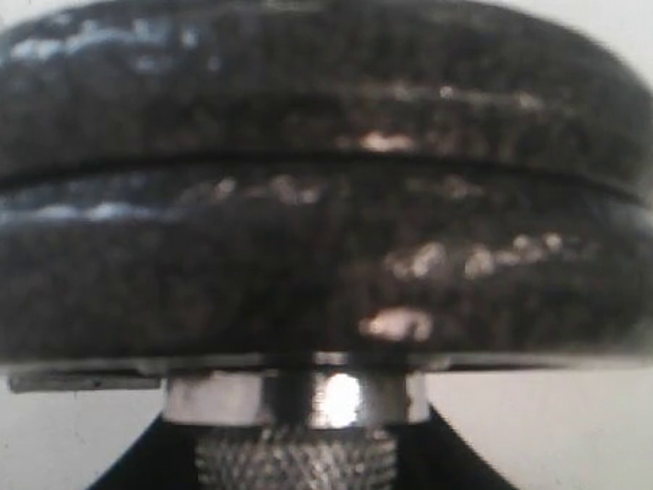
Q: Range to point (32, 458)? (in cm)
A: 16.9 cm
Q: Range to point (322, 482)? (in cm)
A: 7.2 cm
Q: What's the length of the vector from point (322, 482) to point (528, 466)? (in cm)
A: 12.4 cm
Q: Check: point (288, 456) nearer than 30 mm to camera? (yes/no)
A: no
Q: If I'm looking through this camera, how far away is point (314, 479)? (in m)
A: 0.072 m
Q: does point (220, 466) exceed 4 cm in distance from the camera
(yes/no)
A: yes
